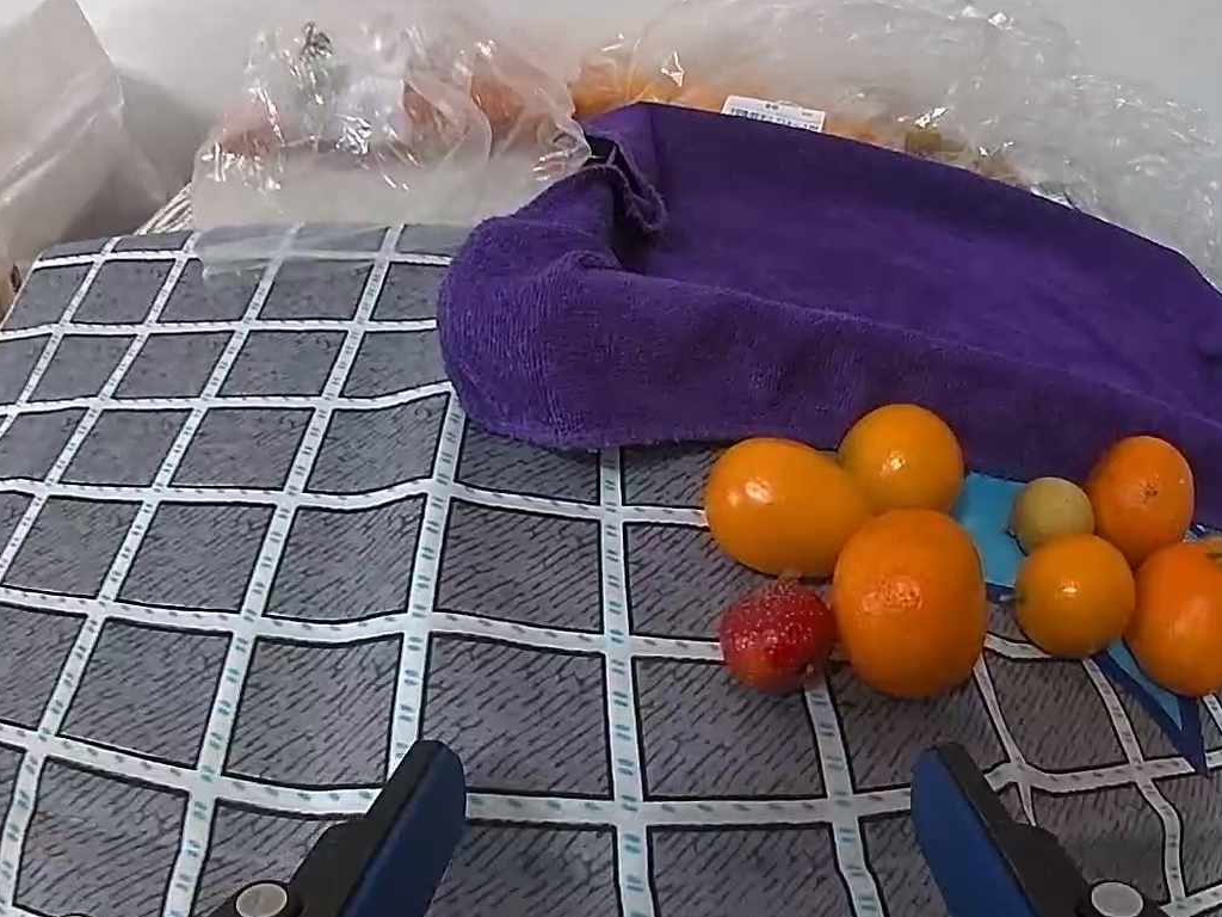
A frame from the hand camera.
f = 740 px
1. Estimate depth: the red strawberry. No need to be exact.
~14 cm.
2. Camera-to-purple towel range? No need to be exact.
~18 cm.
